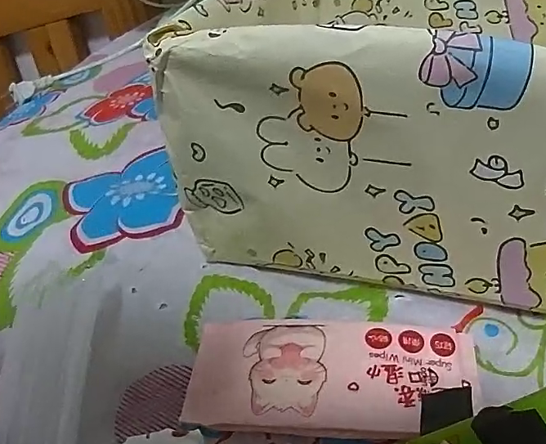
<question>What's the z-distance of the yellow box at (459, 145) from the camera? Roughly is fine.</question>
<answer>About 133 millimetres.</answer>
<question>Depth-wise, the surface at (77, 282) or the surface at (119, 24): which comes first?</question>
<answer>The surface at (77, 282).</answer>
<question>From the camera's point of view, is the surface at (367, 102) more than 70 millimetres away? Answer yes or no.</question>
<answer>Yes.</answer>
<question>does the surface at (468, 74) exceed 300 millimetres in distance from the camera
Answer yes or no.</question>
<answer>No.</answer>
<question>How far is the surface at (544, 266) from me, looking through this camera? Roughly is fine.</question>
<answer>About 147 millimetres.</answer>
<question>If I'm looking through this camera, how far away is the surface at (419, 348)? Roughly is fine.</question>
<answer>About 153 millimetres.</answer>
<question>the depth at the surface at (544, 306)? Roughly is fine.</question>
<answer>About 157 millimetres.</answer>
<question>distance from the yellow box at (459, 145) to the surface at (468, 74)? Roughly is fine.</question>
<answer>About 22 millimetres.</answer>
